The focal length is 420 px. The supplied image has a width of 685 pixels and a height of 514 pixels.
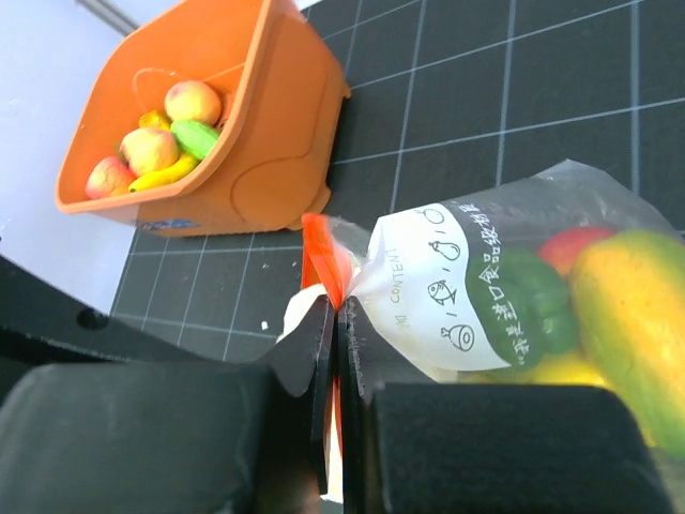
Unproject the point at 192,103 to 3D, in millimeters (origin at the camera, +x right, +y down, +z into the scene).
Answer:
(-225, -226, 616)

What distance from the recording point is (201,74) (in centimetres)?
63.6

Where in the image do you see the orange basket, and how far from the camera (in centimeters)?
[268,161], 40.5 centimeters

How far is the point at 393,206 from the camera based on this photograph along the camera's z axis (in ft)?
1.45

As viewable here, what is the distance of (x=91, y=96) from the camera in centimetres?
60.3

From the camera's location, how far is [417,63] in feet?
1.59

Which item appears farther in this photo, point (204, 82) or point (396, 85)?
point (204, 82)

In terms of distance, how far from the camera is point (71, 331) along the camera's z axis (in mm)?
127

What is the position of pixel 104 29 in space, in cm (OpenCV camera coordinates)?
(-43.9, -41.5, 75.8)

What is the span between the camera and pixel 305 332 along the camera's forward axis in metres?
0.11

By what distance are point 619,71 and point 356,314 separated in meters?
0.36

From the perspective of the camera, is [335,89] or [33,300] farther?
[335,89]

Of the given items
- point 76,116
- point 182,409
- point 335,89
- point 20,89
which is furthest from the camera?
point 76,116

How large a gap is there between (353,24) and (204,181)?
352mm

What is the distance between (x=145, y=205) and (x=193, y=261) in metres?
0.18

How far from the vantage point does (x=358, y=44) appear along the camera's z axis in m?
0.56

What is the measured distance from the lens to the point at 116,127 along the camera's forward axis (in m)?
0.63
